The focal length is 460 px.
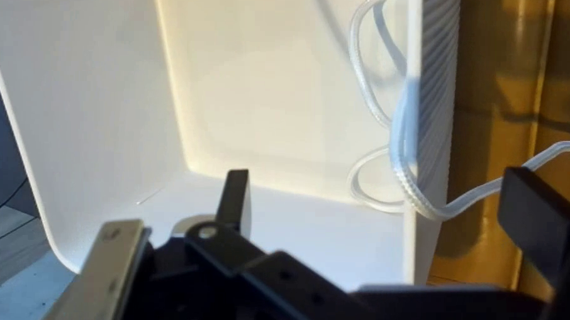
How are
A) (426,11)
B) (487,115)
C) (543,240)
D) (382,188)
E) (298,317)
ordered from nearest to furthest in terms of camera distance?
(298,317) → (543,240) → (426,11) → (487,115) → (382,188)

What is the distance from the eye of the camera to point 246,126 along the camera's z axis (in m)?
0.425

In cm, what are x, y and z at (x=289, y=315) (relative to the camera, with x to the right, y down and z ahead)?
(0.1, 2.8, 8.5)

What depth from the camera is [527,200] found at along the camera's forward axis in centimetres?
14.1

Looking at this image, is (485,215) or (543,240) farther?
(485,215)

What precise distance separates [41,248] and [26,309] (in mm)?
1281

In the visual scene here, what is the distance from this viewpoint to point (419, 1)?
0.548 feet

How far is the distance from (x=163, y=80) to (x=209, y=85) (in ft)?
0.151

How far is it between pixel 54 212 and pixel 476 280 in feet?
1.111

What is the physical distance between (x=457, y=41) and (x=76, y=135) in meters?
0.303

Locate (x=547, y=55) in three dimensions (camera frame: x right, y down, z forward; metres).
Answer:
(0.174, -0.069, 0.300)

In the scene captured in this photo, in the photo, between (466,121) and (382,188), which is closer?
(466,121)

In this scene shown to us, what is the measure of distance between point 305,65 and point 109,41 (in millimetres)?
166

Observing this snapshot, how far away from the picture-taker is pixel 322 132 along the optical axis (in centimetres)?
39.3

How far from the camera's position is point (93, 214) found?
1.321 ft

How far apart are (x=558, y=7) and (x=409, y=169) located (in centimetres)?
18.9

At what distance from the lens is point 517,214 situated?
5.81 inches

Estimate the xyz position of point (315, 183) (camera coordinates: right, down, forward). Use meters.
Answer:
(0.028, 0.021, 0.419)

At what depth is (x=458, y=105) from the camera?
33.2 cm

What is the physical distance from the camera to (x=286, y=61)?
0.379 m

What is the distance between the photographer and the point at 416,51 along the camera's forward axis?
6.84 inches

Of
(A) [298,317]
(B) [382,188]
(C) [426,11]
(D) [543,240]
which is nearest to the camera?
(A) [298,317]
